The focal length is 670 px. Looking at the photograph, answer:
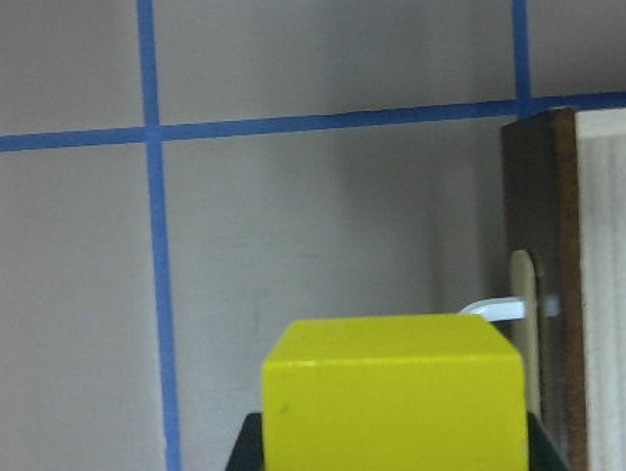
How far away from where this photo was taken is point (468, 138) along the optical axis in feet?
1.415

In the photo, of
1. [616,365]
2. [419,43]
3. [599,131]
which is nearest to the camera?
[599,131]

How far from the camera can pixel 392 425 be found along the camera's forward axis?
0.419 ft

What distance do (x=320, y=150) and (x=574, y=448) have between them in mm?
239

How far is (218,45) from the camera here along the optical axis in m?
0.427

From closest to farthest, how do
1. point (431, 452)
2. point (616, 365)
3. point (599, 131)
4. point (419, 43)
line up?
point (431, 452), point (599, 131), point (616, 365), point (419, 43)

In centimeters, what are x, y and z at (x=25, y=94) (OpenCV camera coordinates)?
(-18.3, -9.0, 42.9)

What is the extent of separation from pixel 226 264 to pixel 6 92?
177mm

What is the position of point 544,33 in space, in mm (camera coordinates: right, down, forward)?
(151, -132, 426)

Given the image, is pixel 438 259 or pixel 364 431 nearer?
pixel 364 431

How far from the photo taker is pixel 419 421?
0.127m

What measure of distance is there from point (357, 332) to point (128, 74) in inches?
12.90

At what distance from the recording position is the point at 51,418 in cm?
44.4

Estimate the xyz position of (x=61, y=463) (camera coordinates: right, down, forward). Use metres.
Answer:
(-0.163, 0.148, 0.446)

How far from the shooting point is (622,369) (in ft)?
1.027

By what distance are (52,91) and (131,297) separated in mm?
141

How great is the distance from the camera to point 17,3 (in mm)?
425

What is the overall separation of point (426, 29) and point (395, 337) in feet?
1.067

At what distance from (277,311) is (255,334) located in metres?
0.021

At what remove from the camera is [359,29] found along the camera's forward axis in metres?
0.426

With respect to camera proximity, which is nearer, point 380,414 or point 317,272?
point 380,414

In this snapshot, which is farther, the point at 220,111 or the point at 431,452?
the point at 220,111

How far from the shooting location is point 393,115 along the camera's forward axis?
430 millimetres
